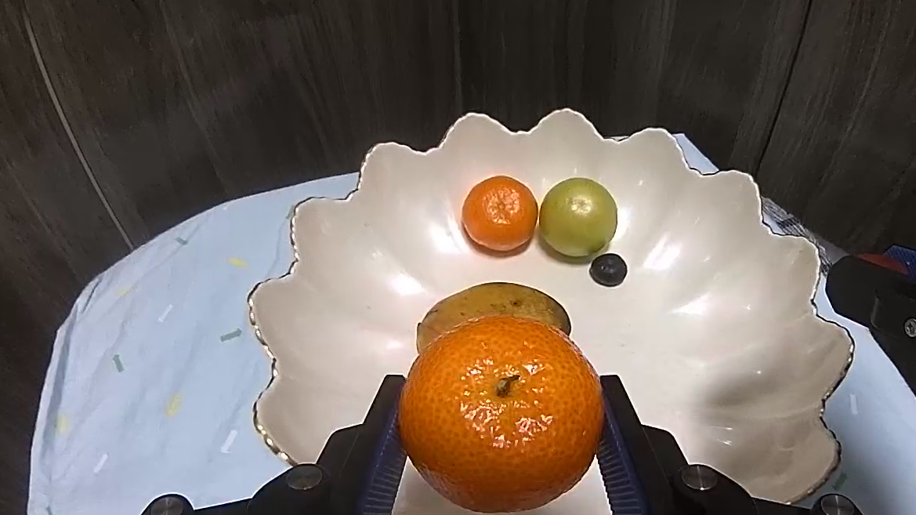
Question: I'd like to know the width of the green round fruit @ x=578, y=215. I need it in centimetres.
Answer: 4.8 cm

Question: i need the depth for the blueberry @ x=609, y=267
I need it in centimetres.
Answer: 28.5 cm

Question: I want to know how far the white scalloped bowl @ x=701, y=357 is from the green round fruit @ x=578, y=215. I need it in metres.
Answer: 0.108 m

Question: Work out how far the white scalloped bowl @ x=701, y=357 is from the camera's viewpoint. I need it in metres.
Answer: 0.252 m

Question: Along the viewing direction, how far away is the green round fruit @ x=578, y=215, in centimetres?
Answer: 27.6 cm

